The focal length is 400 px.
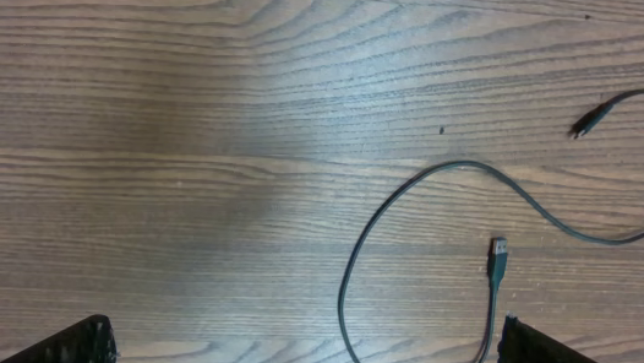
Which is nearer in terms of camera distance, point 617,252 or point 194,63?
point 194,63

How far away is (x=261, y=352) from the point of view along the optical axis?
34.7cm

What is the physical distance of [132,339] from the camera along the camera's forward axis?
330mm

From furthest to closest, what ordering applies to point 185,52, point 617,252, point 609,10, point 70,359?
point 617,252 > point 609,10 > point 185,52 > point 70,359

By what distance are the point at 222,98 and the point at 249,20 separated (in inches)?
2.41

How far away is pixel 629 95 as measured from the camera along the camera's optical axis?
0.348 meters

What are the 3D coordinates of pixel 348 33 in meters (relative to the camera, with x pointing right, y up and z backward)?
(0.020, 0.113, -0.311)

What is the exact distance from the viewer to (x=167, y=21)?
11.53 inches

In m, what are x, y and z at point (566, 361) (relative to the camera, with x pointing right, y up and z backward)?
(0.045, -0.033, -0.072)

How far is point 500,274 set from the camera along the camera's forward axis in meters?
0.358

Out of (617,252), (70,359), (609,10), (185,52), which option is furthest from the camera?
(617,252)

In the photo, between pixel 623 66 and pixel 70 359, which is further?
pixel 623 66

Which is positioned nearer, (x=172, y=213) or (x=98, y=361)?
(x=98, y=361)

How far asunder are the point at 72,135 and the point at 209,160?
10.4cm

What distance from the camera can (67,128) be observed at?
29.6cm

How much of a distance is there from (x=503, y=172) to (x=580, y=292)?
0.486 ft

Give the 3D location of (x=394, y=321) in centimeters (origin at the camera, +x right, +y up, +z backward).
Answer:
(6.6, -12.8, -35.8)

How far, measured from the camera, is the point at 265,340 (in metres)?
0.345

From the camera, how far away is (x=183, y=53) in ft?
0.977

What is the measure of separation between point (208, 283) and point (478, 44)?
294 mm

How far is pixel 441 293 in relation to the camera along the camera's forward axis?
359mm

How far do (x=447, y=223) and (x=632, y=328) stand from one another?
0.231m

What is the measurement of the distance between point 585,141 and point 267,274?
29.9 centimetres
